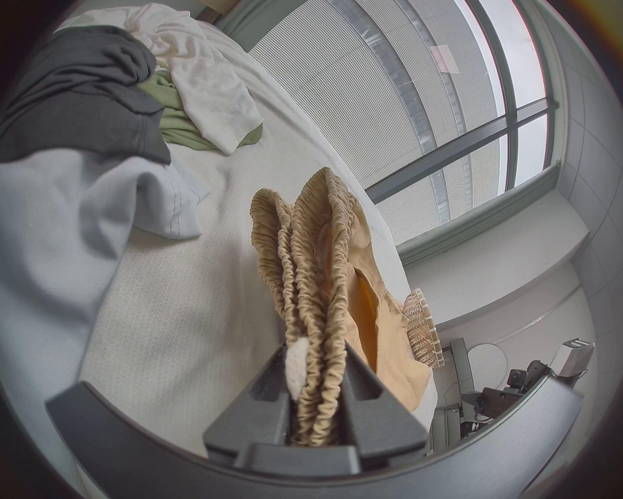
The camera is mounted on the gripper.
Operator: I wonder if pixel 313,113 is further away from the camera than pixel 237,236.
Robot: yes
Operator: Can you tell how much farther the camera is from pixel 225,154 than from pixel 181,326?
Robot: roughly 0.080 metres
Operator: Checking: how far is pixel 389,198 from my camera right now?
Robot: roughly 1.311 metres
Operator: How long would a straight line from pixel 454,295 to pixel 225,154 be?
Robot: roughly 2.159 metres
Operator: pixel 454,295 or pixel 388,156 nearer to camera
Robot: pixel 388,156
